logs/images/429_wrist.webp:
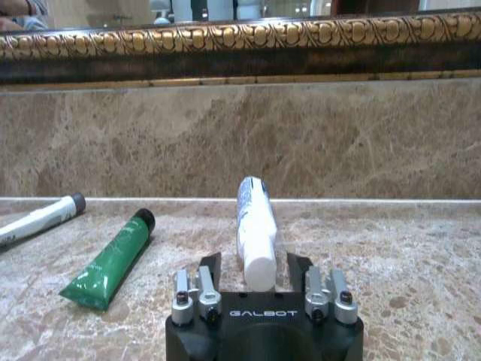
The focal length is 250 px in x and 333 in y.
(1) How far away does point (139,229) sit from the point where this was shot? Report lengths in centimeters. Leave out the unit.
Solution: 25.1
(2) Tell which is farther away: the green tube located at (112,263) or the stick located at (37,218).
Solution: stick
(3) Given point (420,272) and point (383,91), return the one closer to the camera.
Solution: point (420,272)
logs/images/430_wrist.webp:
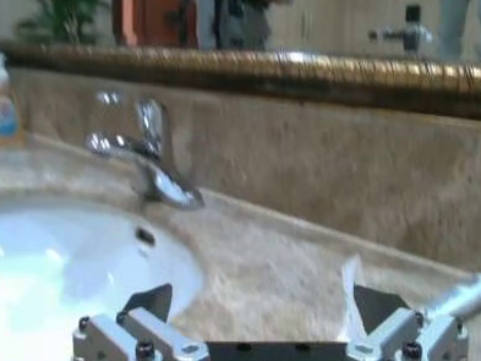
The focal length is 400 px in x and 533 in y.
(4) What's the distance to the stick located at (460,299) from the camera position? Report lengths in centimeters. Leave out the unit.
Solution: 36.6
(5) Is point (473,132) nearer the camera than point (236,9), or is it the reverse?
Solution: point (473,132)
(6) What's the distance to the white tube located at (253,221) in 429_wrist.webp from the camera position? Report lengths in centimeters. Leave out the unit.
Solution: 21.8
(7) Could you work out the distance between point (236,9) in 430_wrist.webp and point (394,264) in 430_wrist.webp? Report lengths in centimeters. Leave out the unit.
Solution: 117.4
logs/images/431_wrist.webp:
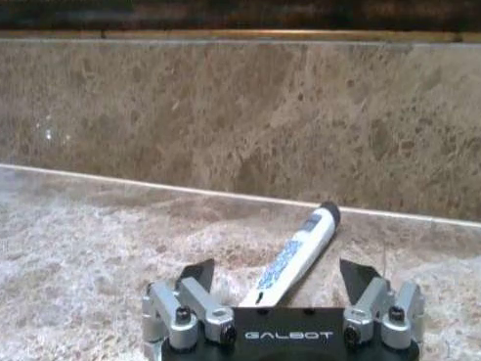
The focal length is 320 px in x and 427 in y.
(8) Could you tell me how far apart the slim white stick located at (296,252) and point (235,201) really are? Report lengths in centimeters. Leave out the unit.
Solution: 11.9
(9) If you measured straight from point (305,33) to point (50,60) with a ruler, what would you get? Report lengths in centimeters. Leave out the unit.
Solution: 29.2
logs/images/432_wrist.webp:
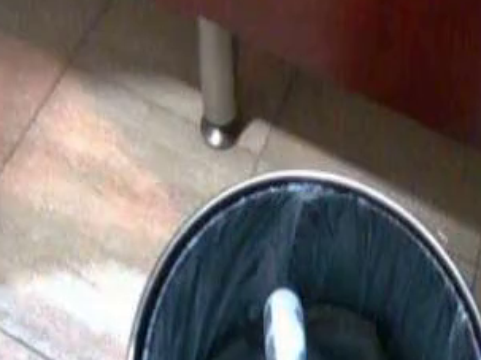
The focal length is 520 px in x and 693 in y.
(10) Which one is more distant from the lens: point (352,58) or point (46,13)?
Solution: point (46,13)
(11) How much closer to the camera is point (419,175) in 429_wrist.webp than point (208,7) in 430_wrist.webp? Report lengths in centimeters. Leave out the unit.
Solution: 116.1
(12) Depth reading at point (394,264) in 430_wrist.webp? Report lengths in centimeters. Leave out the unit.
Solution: 46.9
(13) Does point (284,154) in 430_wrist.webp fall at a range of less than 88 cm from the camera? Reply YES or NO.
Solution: YES
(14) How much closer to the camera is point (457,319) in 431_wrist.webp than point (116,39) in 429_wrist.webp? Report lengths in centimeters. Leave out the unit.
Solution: 11.4
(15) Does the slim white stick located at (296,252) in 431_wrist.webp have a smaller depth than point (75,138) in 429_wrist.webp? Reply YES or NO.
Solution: YES
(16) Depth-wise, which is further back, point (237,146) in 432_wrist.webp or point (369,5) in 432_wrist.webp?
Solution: point (237,146) in 432_wrist.webp
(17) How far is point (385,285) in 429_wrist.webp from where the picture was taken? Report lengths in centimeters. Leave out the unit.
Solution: 20.2
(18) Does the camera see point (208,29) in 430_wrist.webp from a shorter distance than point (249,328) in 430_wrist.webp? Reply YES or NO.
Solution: NO
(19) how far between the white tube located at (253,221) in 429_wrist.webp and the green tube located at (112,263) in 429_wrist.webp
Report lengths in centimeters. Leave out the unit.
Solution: 12.5
